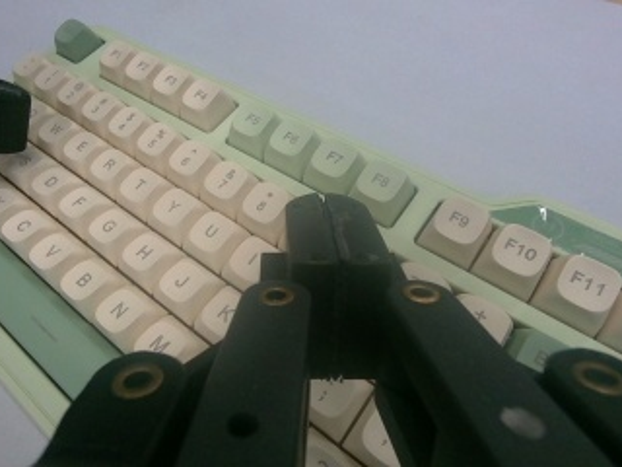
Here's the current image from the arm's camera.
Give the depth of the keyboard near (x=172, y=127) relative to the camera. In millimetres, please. 176 millimetres, roughly.
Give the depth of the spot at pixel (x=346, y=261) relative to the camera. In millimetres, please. 68 millimetres, roughly.
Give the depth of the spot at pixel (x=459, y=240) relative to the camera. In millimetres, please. 130 millimetres, roughly.
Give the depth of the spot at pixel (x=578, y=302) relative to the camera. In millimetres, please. 117 millimetres, roughly.
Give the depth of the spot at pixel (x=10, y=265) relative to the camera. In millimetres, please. 143 millimetres, roughly.
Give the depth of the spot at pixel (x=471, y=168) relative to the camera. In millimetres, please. 196 millimetres, roughly.
